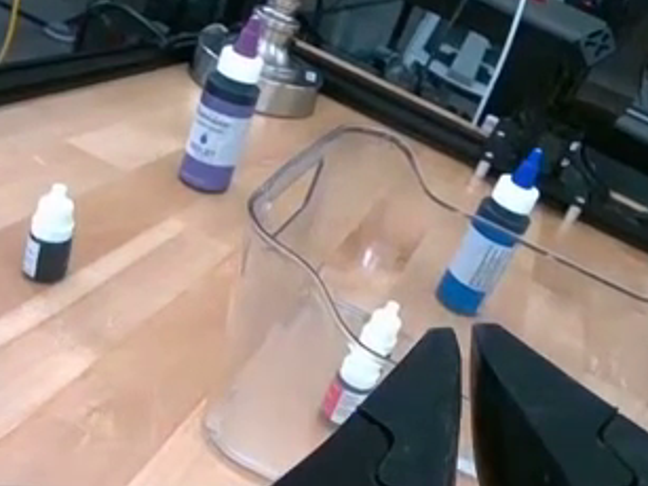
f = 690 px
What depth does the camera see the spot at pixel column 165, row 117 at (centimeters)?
Close to 57.0 cm.
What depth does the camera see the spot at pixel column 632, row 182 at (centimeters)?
Close to 88.4 cm.
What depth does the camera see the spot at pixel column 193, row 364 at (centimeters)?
Close to 33.6 cm.
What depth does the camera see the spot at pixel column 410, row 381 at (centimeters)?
Close to 8.0 cm.
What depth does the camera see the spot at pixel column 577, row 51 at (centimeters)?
Close to 67.4 cm.
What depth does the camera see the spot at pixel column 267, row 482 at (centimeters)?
Close to 29.0 cm.
